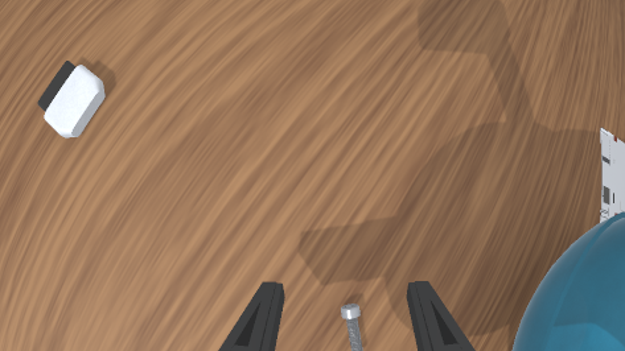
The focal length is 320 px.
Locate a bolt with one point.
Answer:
(353, 327)

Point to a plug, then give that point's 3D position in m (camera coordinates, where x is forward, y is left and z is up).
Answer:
[72, 99], at (0.113, 0.109, 0.033)

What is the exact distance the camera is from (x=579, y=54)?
17.9 centimetres

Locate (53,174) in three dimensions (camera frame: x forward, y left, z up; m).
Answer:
(0.116, 0.122, 0.001)

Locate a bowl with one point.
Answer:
[591, 325]

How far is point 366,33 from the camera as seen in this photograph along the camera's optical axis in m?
0.15

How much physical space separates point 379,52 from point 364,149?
2.04 inches

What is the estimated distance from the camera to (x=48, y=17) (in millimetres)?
125

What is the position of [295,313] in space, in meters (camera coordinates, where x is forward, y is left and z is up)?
(0.124, 0.008, -0.057)

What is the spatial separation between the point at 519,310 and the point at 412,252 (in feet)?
0.26

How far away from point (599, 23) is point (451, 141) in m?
0.26

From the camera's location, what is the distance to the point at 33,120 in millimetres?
117

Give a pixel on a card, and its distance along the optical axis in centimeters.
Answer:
(615, 176), 16.6 centimeters

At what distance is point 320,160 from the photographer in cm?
13.5

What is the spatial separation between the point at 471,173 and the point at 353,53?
0.273 feet

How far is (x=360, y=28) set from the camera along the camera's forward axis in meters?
0.15

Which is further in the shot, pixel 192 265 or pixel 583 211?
pixel 583 211

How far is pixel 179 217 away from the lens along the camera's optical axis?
0.404 ft

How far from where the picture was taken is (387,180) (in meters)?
0.14
